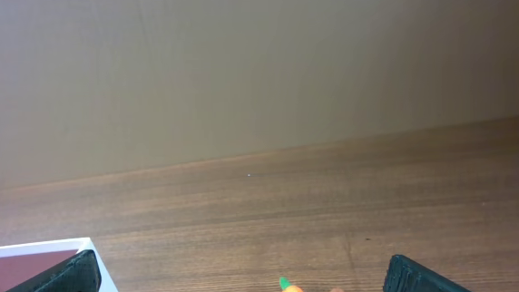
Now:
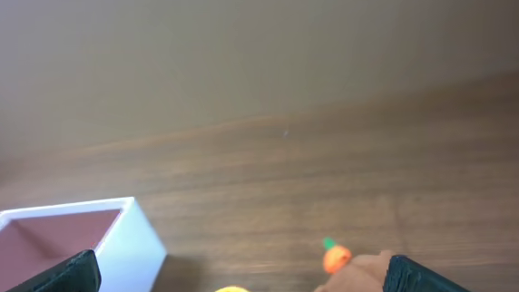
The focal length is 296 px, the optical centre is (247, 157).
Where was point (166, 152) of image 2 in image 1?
[128, 191]
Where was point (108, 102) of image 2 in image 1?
[70, 138]
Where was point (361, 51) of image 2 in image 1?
[317, 101]
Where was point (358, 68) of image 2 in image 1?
[315, 116]
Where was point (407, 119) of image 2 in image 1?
[359, 164]
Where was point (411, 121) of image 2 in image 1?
[362, 165]
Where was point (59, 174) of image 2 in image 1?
[7, 212]
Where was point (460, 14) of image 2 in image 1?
[399, 74]
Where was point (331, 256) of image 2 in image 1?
out of view
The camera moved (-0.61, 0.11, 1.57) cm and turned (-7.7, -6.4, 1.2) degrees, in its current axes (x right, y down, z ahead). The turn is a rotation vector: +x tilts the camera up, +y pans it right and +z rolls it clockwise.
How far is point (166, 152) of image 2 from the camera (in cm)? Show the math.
Same point in image 1: (128, 191)
Lens distortion: small
Without the rotation = (128, 191) rotated by (7.7, 6.4, -1.2) degrees = (166, 153)
Disparity in y = 153 - 152 = 1 px, too small to triangulate
Estimated depth: about 58.3 cm
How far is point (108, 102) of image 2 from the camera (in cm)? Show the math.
Same point in image 1: (70, 138)
Lens distortion: small
Without the rotation = (70, 138) rotated by (7.7, 6.4, -1.2) degrees = (109, 103)
Disparity in x = 109 - 108 = 1 px, too small to triangulate
Estimated depth: about 65.2 cm
